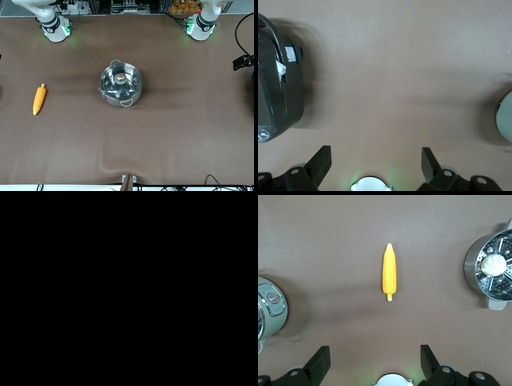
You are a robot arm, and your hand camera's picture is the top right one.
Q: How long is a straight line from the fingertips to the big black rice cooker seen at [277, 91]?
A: 419 millimetres
